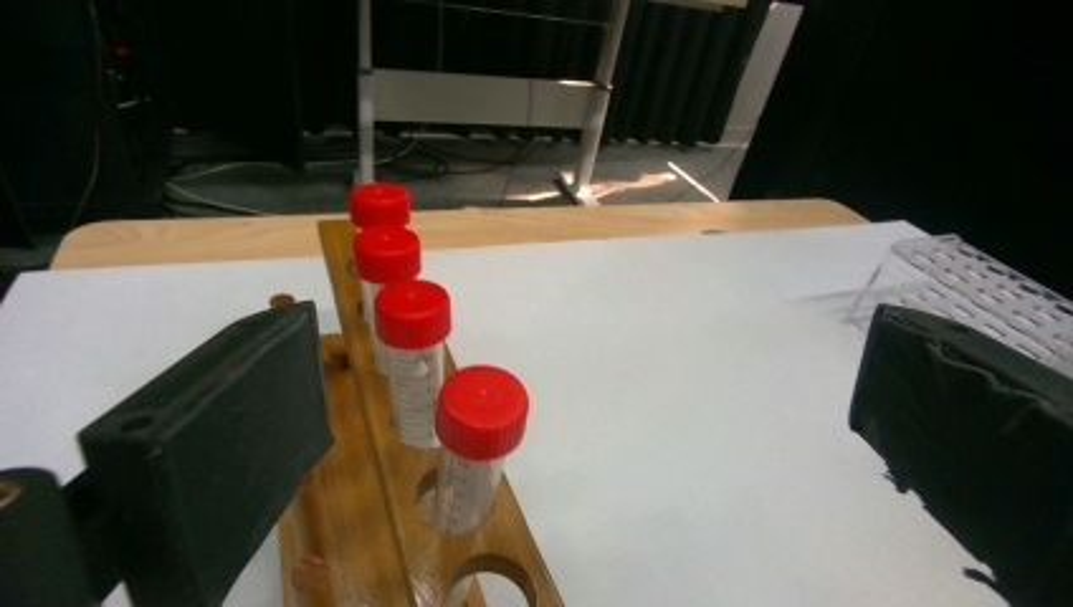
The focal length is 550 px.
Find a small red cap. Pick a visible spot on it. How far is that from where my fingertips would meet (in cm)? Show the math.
Where the fingertips would meet: at (583, 341), depth: about 11.4 cm
Small red cap: at (378, 198), depth: about 19.0 cm
Ahead = object depth - fingertip depth = 19.0 - 11.4 = 7.6 cm
Right of the fingertips: about -6.4 cm
Down from the fingertips: about -4.4 cm
Total distance = sqrt(ahead^2 + right^2 + down^2) = sqrt(7.6^2 + (-6.4)^2 + (-4.4)^2) = 10.9 cm
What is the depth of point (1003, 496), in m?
0.06
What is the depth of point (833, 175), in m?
1.44
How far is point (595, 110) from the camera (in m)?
1.77
